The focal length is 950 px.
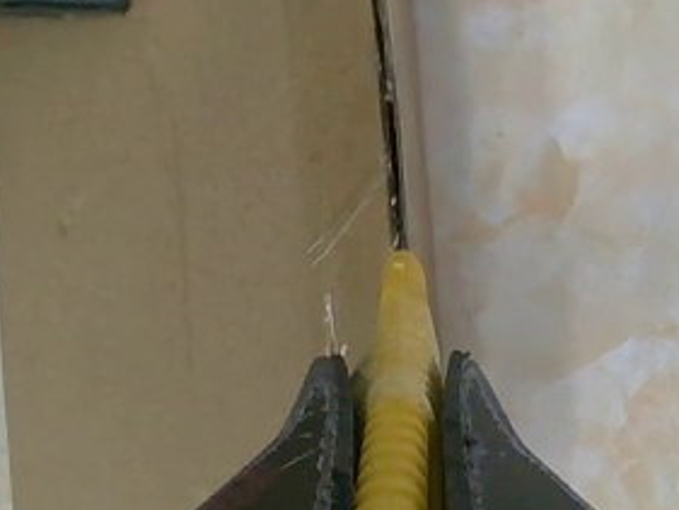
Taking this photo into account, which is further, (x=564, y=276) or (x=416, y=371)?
(x=564, y=276)

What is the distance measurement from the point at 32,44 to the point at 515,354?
13.7 centimetres

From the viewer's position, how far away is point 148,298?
8.37 inches

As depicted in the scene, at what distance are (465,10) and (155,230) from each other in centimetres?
10.0

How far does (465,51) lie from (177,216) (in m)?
0.09

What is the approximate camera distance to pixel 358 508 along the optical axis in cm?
10.5

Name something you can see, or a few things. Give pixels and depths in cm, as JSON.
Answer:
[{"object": "yellow-handled cutter", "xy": [395, 414], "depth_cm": 12.3}]

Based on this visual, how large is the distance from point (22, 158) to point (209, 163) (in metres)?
0.04

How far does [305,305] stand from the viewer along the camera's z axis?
203 millimetres

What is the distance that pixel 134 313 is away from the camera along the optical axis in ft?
0.70

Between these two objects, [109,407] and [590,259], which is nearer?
[109,407]

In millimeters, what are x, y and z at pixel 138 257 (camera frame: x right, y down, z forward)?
(-43, 1, 213)

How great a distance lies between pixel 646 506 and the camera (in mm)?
232

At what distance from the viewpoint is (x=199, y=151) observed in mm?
210

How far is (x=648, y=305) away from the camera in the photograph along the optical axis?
0.766 feet

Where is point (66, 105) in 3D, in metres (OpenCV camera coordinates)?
(-0.060, -0.033, 0.218)

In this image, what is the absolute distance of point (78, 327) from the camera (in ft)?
0.71

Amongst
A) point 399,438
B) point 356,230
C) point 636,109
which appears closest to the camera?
point 399,438
